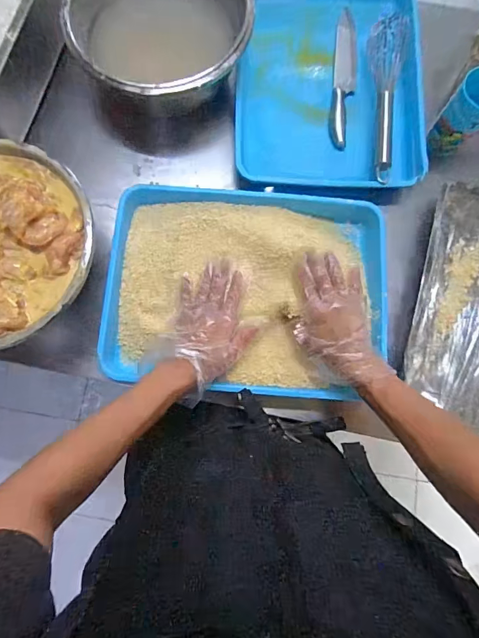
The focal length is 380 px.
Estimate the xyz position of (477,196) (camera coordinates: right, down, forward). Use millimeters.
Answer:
(360, -187, 598)

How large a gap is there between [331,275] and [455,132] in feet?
1.02

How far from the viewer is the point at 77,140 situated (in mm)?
674

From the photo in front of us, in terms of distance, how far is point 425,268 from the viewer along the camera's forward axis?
0.58 meters

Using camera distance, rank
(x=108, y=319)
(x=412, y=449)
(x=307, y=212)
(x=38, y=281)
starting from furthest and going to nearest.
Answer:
(x=307, y=212) > (x=108, y=319) > (x=38, y=281) > (x=412, y=449)

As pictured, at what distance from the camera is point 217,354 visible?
0.50 m

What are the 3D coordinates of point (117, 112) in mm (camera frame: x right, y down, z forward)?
(-200, -339, 602)

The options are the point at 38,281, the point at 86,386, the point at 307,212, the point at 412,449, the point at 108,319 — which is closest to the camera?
the point at 412,449

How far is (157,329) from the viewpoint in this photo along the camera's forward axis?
0.55m

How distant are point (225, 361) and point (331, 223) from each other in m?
0.29

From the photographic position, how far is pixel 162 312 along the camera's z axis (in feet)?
1.81

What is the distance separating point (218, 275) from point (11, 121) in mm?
436

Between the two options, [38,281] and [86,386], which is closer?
[38,281]

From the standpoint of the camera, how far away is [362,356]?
1.632ft

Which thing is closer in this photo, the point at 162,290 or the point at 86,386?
the point at 162,290

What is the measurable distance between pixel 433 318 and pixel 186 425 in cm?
38.5

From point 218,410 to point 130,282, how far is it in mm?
230

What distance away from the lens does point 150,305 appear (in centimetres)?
56.0

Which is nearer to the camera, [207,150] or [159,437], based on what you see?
[159,437]

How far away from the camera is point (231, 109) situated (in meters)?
0.61

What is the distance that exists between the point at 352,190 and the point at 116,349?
1.469ft

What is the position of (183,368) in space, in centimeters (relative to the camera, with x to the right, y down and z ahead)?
(-7.3, 6.3, 48.6)

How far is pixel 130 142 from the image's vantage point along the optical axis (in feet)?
2.05
